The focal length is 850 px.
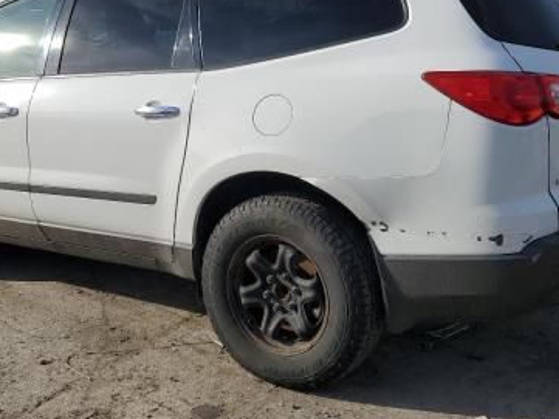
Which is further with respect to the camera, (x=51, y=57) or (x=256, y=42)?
(x=51, y=57)

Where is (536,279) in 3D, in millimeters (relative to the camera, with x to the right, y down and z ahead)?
(928, 249, 3146)

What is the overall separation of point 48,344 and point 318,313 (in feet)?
4.73

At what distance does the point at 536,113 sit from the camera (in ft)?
10.2

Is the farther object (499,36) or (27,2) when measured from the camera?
(27,2)

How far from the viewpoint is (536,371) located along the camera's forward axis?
376cm

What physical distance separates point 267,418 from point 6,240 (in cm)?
198

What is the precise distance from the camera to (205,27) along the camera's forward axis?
148 inches

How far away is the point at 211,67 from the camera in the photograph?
367 cm

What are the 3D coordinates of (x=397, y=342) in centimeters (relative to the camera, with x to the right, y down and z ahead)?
(55, 63, 411)

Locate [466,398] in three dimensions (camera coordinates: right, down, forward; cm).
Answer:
(76, 77, 356)

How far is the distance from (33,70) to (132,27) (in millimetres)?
653

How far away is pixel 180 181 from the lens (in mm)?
3703

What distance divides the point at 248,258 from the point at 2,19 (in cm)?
213

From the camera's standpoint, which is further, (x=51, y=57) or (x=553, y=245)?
(x=51, y=57)

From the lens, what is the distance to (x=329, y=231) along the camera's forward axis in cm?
333

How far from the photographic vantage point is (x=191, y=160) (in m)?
3.64

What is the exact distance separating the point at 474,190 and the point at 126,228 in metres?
1.67

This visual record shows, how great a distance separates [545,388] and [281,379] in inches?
42.9

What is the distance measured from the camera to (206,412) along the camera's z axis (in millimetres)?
3460

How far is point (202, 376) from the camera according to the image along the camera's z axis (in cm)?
376
